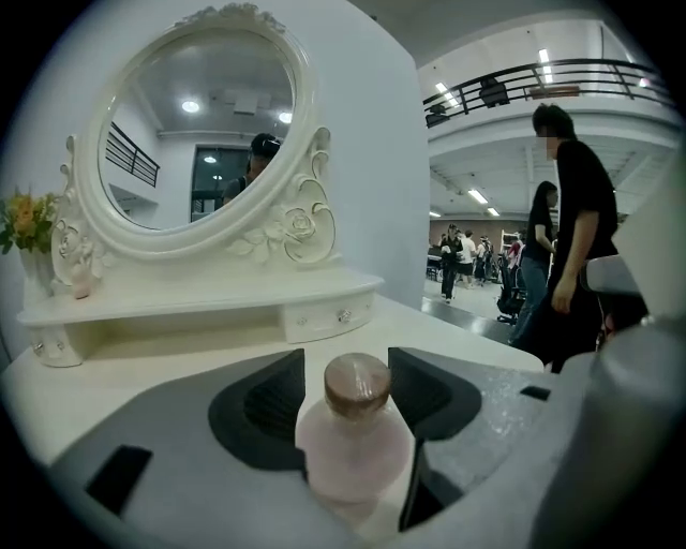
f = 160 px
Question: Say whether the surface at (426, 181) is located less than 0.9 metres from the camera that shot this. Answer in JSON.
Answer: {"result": true}

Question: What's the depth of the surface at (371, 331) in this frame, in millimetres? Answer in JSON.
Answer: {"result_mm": 278}

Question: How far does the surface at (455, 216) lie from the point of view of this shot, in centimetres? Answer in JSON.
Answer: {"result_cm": 371.0}

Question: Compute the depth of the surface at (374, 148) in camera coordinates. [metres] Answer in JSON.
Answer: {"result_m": 0.406}

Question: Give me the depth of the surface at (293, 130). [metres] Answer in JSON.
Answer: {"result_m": 0.255}

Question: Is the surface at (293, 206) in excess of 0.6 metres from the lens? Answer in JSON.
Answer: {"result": false}

